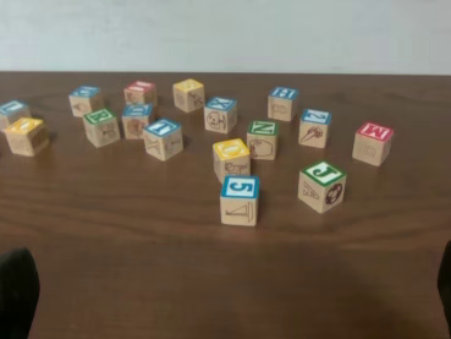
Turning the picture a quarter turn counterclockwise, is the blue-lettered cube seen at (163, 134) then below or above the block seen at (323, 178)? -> Below
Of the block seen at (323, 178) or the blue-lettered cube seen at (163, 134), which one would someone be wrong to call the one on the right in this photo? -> The blue-lettered cube
